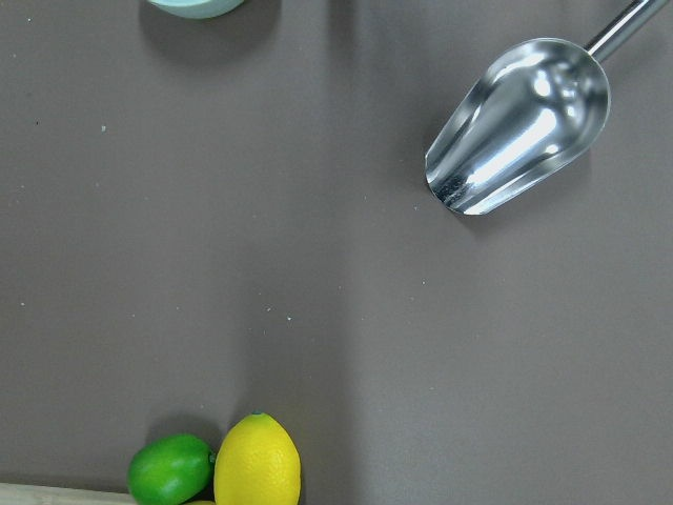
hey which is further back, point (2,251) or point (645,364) Point (2,251)
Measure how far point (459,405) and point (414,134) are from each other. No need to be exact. 23 centimetres
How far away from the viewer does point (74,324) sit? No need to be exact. 44 centimetres
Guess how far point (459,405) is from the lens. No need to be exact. 40 centimetres
